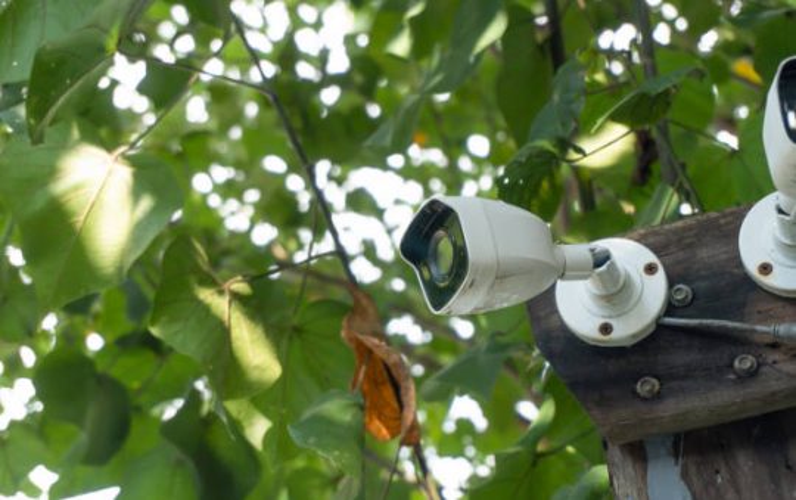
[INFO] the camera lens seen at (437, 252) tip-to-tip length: 0.06 meters
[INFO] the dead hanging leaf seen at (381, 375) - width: 0.04 meters
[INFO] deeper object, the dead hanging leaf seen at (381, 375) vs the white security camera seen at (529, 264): The dead hanging leaf
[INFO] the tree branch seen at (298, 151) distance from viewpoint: 1.72 meters
